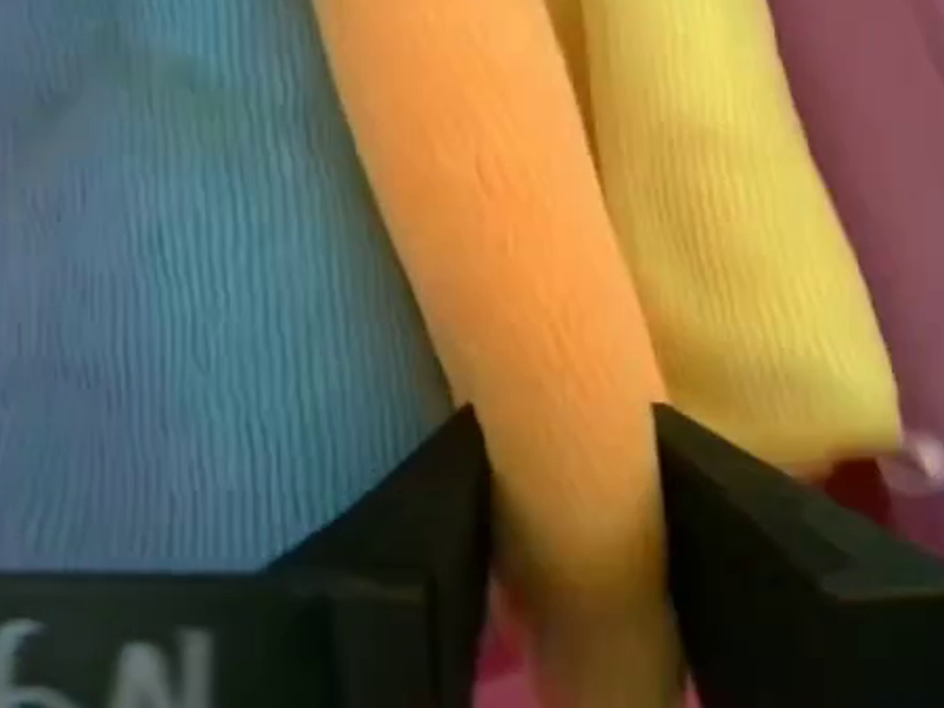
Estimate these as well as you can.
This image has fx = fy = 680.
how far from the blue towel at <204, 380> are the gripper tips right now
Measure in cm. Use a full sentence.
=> Measured at the fingertips, my distance to the blue towel at <204, 380> is 5.7 centimeters.
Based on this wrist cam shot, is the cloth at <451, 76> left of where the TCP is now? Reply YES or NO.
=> YES
